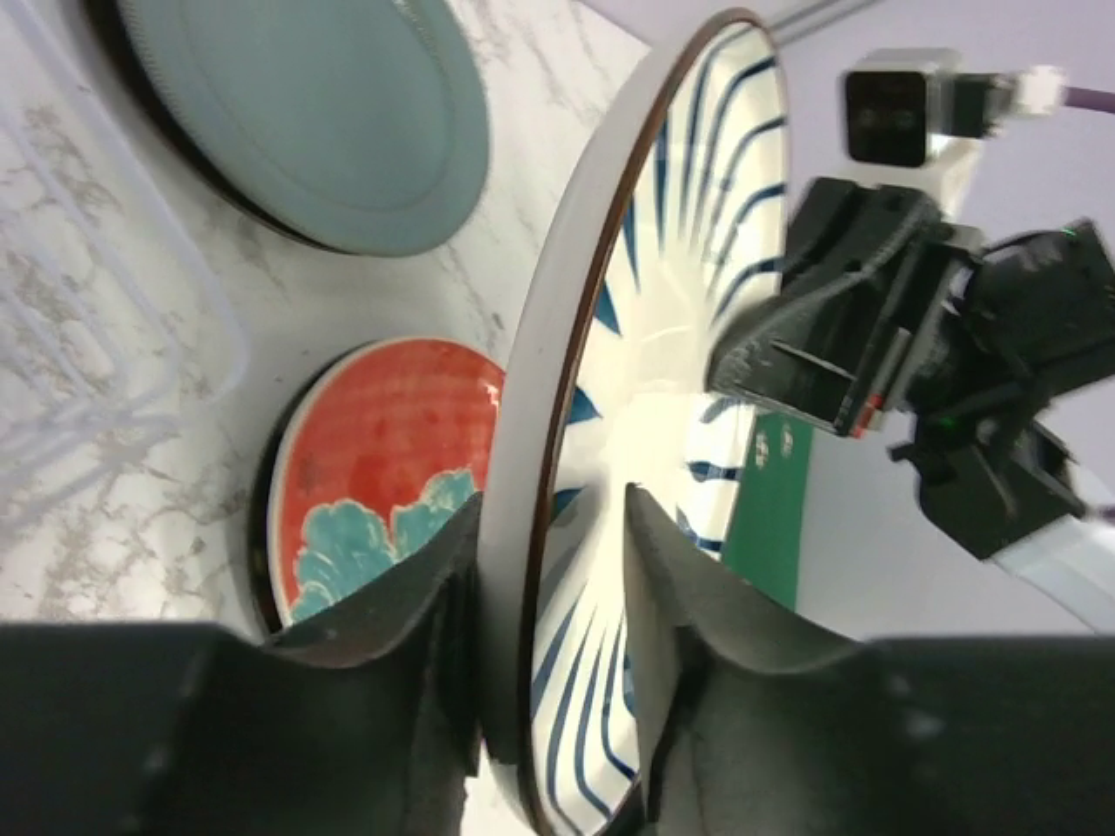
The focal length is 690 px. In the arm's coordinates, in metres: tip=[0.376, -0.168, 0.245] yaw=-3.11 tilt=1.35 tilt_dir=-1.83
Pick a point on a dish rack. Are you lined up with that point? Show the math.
Dish rack: pixel (122, 338)
Where the gripper would land if lowered vertically: (134, 574)
Offset right in the image ≈ -0.024 m
Offset up in the image ≈ 0.099 m
Image right, in the arm's axes = (cos(yaw), sin(yaw)) = (cos(-3.11), sin(-3.11)) = (-1.000, -0.032)
Image up, in the arm's axes = (-sin(yaw), cos(yaw)) = (0.032, -1.000)
Move = offset right × image right + offset up × image up = -0.024 × (-1.000, -0.032) + 0.099 × (0.032, -1.000) = (0.027, -0.098) m
New position = tip + move = (0.376, -0.168) + (0.027, -0.098) = (0.403, -0.266) m
Distance to move = √(0.027² + (-0.098)²) = 0.102 m
Lined up (within 0.02 m)? 0.102 ≥ 0.02, so no
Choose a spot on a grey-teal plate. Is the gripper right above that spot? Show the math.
Grey-teal plate: pixel (338, 112)
Where the gripper would land if lowered vertically: (134, 574)
Offset right in the image ≈ 0.047 m
Offset up in the image ≈ 0.257 m
Image right, in the arm's axes = (cos(yaw), sin(yaw)) = (cos(-3.11), sin(-3.11)) = (-1.000, -0.032)
Image up, in the arm's axes = (-sin(yaw), cos(yaw)) = (0.032, -1.000)
Move = offset right × image right + offset up × image up = 0.047 × (-1.000, -0.032) + 0.257 × (0.032, -1.000) = (-0.039, -0.259) m
New position = tip + move = (0.376, -0.168) + (-0.039, -0.259) = (0.337, -0.427) m
Distance to move = √((-0.039)² + (-0.259)²) = 0.262 m
Lined up (within 0.02 m)? 0.262 ≥ 0.02, so no
